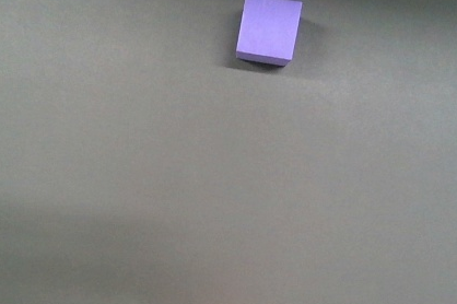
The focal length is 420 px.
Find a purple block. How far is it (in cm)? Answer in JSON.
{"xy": [269, 18], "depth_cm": 45.9}
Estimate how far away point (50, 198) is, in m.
0.567
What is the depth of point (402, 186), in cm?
53.2
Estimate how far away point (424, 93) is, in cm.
50.8
